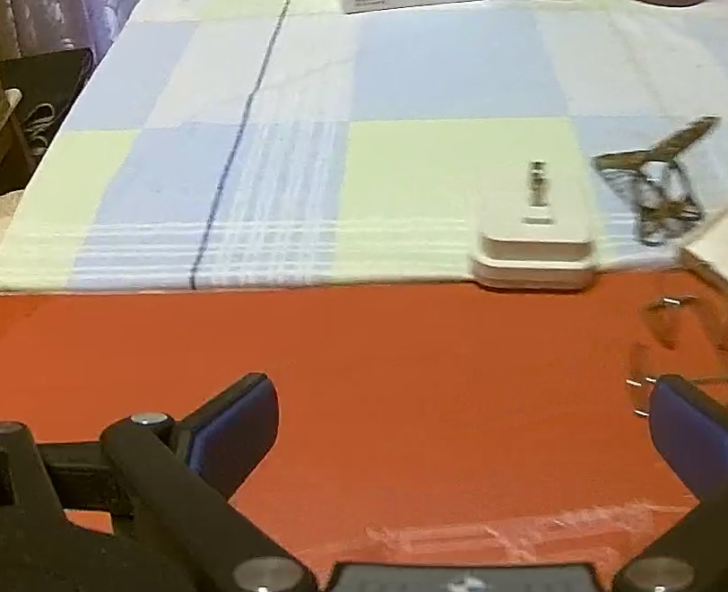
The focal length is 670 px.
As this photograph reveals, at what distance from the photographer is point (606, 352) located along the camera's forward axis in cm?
29.6

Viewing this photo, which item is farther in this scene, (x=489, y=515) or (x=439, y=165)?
(x=439, y=165)

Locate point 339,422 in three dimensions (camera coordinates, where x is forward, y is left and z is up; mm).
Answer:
(284, 11, -54)

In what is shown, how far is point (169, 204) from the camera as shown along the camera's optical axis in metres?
0.387

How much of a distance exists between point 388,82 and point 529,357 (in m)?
0.249

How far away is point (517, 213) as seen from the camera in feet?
1.052

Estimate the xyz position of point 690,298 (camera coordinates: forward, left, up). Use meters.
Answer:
(0.312, -0.165, -0.004)

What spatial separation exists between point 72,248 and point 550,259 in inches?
10.49

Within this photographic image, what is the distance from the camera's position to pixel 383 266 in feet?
1.122

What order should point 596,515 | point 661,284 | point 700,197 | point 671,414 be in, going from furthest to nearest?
point 700,197, point 661,284, point 596,515, point 671,414

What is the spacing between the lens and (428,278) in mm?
336

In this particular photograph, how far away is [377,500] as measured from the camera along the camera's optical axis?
25.8cm

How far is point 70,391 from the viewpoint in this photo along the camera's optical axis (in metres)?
0.302

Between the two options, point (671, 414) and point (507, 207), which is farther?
point (507, 207)

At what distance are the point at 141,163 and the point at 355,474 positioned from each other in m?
0.257

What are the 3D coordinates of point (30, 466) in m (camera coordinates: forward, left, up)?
(0.084, 0.048, -0.025)

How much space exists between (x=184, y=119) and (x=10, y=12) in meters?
1.392

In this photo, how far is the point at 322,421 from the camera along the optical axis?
0.936 feet

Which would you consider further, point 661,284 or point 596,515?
point 661,284

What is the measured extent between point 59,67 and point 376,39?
49.48 inches

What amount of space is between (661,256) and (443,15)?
1.023 ft

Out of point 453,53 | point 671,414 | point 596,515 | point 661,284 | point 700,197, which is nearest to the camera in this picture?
point 671,414

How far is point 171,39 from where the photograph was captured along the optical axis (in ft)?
1.739
